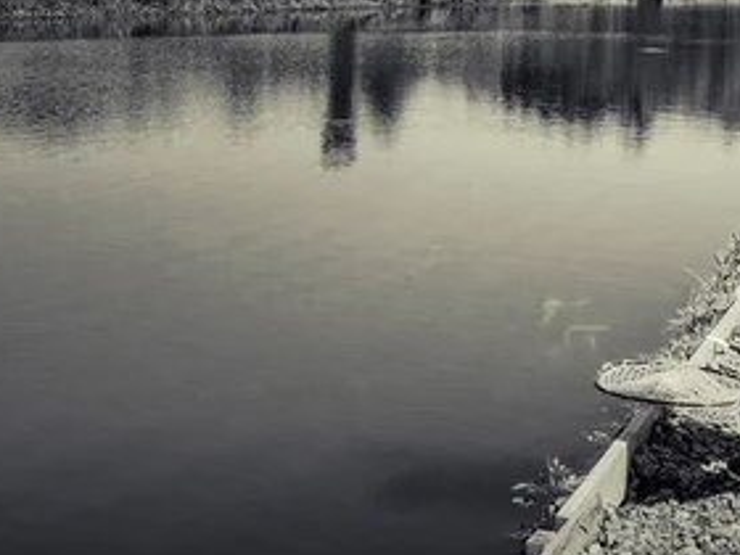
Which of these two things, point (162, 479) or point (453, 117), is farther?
point (453, 117)

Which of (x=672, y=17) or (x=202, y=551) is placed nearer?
(x=202, y=551)

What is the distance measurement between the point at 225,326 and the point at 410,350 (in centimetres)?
115

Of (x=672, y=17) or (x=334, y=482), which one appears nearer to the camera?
(x=334, y=482)

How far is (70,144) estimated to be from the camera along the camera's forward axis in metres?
16.6

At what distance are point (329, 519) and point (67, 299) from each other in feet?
12.6

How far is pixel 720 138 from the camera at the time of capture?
64.2ft

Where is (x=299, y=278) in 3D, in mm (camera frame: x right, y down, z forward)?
(-471, 9, 10379)

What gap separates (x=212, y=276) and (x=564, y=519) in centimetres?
531

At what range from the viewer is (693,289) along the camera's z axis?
10.6m

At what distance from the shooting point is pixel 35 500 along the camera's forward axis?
622cm

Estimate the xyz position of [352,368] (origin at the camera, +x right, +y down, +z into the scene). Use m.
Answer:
(-0.09, 0.48, 8.23)

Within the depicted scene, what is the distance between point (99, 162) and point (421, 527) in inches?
385

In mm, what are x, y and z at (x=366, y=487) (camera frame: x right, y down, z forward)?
(-18, 887, 6549)

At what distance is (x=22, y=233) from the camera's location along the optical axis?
11.6m

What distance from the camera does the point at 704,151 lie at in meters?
18.3

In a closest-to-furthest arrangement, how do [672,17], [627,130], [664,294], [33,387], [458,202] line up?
[33,387]
[664,294]
[458,202]
[627,130]
[672,17]

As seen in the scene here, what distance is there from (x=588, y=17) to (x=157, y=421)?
4946 centimetres

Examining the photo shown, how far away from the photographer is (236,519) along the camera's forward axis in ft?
20.2

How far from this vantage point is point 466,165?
642 inches

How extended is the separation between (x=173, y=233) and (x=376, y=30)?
31.7 m

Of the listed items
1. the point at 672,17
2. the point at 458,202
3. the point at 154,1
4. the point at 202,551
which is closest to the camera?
the point at 202,551

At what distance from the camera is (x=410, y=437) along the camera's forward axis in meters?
7.20
